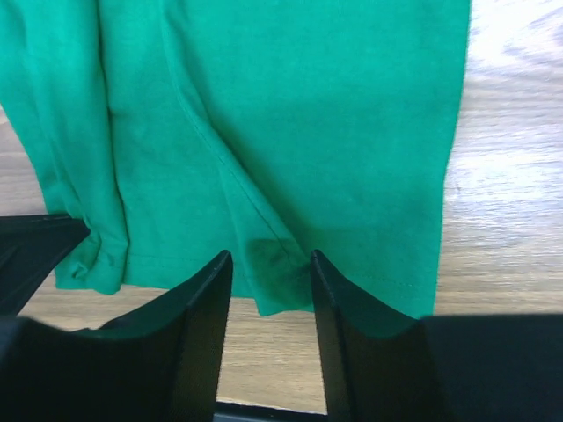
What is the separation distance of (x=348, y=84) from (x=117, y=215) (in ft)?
0.452

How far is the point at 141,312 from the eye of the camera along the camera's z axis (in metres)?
0.084

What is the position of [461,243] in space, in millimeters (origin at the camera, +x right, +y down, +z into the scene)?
(78, 13, 151)

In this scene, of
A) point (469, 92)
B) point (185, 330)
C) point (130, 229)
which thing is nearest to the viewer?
point (185, 330)

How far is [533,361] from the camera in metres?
0.031

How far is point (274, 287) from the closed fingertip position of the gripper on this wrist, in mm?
27

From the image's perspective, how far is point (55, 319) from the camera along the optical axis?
0.243m

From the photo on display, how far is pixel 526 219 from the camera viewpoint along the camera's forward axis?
0.140 m

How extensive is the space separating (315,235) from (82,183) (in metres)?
0.125

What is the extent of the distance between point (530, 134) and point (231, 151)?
0.403 feet

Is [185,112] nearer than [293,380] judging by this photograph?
Yes

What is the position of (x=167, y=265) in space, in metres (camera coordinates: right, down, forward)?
(-0.065, 0.029, 0.194)

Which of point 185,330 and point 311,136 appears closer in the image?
point 185,330

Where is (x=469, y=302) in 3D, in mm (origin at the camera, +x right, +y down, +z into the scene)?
(86, 42, 159)

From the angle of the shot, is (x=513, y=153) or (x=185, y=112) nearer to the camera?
(x=513, y=153)

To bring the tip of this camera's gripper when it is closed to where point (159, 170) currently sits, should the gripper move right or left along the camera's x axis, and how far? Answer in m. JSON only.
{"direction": "left", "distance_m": 0.058}

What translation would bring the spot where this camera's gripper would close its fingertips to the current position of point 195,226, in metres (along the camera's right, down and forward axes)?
(-0.040, -0.013, 0.033)

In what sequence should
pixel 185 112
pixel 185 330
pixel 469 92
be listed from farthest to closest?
1. pixel 185 112
2. pixel 469 92
3. pixel 185 330

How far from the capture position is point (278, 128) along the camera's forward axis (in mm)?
153

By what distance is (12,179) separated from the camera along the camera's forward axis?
0.683 feet

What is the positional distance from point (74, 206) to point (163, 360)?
15.9cm

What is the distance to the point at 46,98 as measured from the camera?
0.534ft

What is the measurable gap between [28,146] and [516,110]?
0.761 ft

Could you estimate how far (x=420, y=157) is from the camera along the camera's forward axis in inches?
5.48

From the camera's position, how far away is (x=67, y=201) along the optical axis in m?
0.189

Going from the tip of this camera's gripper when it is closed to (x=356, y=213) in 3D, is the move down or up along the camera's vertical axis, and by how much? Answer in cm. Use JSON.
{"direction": "up", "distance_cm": 1.9}

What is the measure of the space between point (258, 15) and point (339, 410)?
14.1 cm
